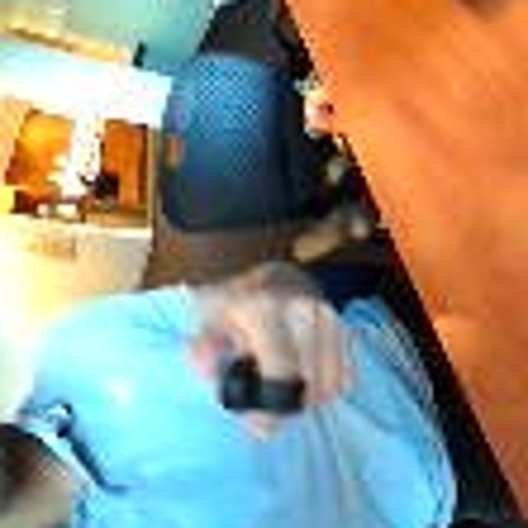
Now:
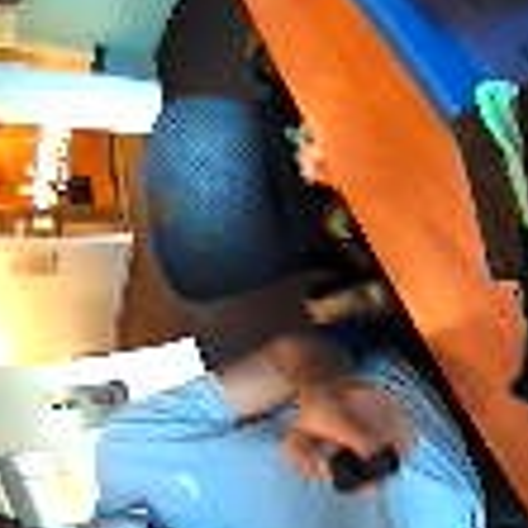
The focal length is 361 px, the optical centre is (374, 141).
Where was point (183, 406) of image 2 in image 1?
[140, 307]
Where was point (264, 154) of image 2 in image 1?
[273, 103]
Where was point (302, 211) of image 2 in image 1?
[304, 162]
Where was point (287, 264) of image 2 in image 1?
[285, 210]
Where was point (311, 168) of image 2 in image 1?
[316, 116]
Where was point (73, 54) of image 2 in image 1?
[115, 49]
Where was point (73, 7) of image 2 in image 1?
[119, 4]
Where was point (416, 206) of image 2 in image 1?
[391, 83]
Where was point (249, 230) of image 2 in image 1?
[250, 169]
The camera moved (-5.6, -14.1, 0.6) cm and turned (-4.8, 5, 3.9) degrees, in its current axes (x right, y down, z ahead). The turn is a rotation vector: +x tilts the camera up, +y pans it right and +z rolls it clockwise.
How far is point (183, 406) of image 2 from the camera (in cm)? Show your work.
Same point in image 1: (140, 307)
Lens distortion: too large to triangulate
Depth by eye ≈ 34.9 cm
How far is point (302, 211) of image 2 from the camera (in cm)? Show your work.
Same point in image 1: (304, 162)
Lens distortion: small
With the camera's turn undone = (304, 162) rotated by (4.8, -5, -3.9) degrees = (271, 138)
Parallax in y = 138 - 211 = -73 px
Pixels from centre = 138 - 141 = -3 px
Depth = (focal length × move down - pixels from centre × move ahead) / parallax = (361 × (-14.1) - (-3) × 0.6) / (-73) = (-5090.1 - (-1.8)) / (-73) = -5088.3 / (-73) = 69.7 cm
